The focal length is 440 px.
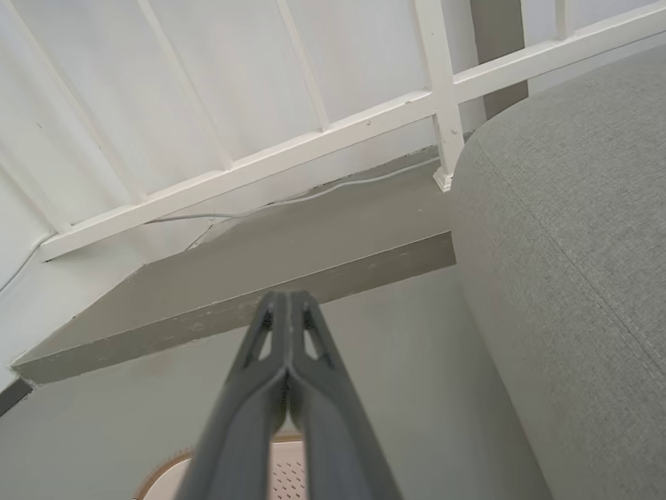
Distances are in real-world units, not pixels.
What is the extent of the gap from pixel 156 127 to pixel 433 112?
0.599m

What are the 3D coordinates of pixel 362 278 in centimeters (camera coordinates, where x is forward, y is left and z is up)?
(77.7, -5.1, -5.0)

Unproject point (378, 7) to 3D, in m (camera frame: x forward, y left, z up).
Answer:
(0.888, -0.088, 0.476)

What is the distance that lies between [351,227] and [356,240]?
4.6cm

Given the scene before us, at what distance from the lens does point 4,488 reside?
676 mm

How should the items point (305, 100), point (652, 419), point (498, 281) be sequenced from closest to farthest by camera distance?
point (652, 419) → point (498, 281) → point (305, 100)

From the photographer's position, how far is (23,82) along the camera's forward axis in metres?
0.766

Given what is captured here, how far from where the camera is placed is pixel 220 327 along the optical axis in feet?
2.676

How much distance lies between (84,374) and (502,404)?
800mm

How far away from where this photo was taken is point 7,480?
0.689 m

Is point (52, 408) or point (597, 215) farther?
point (52, 408)

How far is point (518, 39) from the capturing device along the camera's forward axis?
2.899ft

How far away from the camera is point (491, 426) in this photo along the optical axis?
534mm

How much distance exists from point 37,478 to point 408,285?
2.404 feet

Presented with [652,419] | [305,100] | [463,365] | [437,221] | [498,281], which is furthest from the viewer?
[305,100]

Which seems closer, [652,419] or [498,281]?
[652,419]

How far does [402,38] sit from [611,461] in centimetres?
87.4

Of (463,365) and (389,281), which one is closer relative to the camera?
(463,365)

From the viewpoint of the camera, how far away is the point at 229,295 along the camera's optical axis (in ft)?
2.596

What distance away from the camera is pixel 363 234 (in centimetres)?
80.8

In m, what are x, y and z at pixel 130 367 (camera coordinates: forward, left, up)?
(0.829, 0.409, -0.241)

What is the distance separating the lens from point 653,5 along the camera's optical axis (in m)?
0.706

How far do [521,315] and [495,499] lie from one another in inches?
10.13
